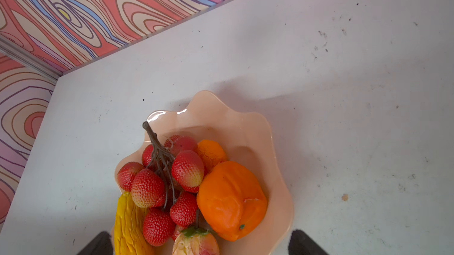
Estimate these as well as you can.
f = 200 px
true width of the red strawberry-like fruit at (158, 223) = 4cm
